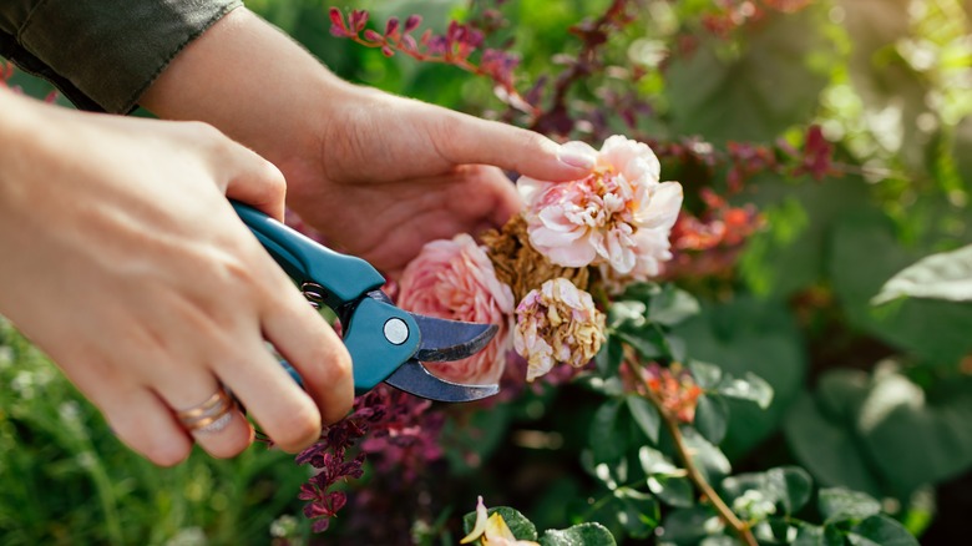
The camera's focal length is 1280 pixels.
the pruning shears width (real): 5.5 centimeters
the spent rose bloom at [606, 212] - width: 7.4 centimeters
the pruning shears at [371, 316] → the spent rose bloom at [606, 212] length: 12.2 centimeters
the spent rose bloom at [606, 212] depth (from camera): 60.7 centimeters
